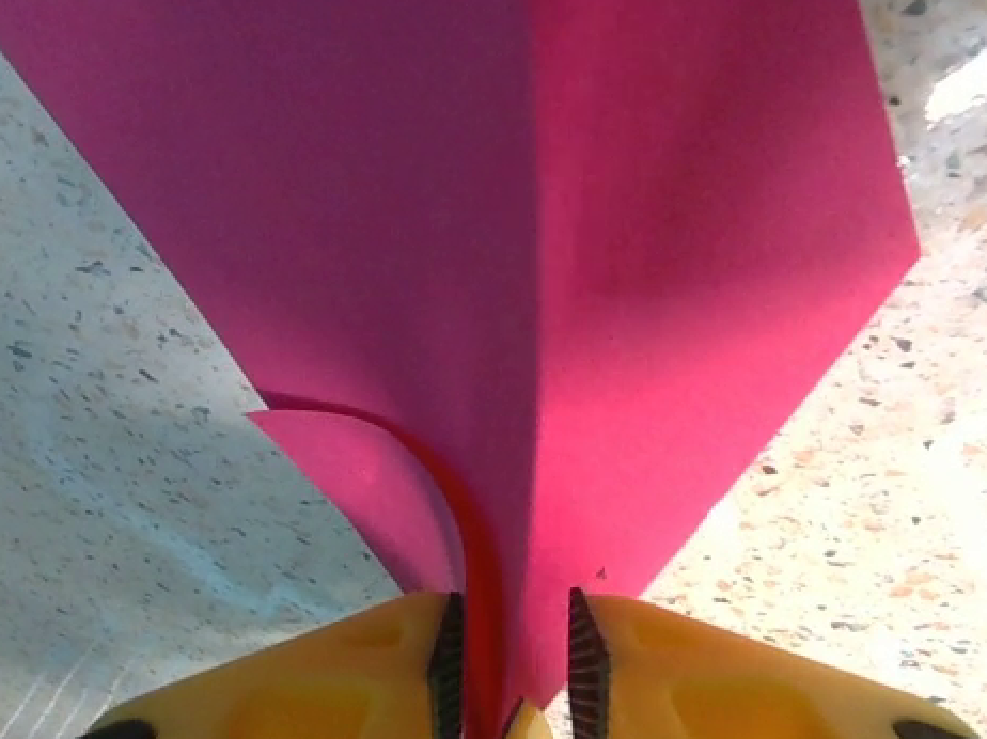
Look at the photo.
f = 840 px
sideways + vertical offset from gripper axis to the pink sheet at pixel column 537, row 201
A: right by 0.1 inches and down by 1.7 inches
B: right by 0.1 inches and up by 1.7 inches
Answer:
B
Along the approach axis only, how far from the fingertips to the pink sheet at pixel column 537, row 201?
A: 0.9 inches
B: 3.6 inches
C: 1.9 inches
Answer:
A
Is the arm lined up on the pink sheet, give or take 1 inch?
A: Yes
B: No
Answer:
B
